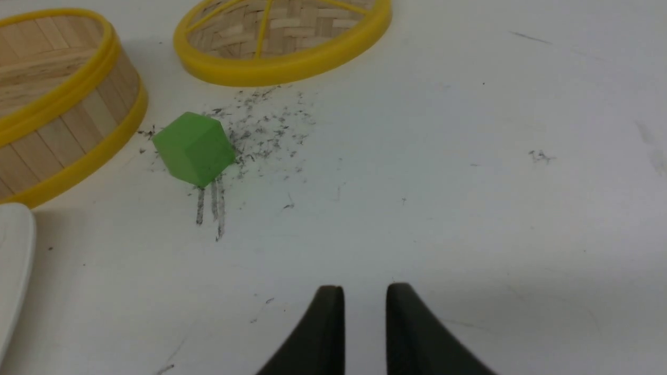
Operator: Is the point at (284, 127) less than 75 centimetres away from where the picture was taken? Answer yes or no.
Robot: yes
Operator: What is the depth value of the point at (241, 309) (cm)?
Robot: 25.3
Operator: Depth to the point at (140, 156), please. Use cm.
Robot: 37.2
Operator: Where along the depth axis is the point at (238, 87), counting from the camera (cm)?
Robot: 42.6
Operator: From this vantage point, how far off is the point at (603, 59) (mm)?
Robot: 360
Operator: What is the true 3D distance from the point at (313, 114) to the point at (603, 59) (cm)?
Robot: 22.2
